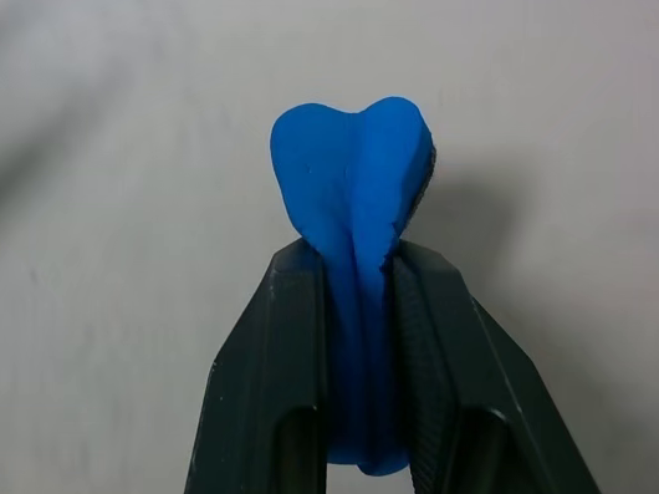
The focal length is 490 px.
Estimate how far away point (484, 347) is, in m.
0.064
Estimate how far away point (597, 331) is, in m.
0.112
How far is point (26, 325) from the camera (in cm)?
13.9
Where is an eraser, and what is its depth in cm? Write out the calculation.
Location: (354, 184)
Endpoints: (349, 113), (377, 475)
Span in pixels = √((377 − 349)² + (475 − 113)²) = 363 px
Actual span ≈ 6.6 cm
Distance from the camera = focal length × actual span ÷ span in pixels = 490 × 6.6 ÷ 363 = 8.9 cm
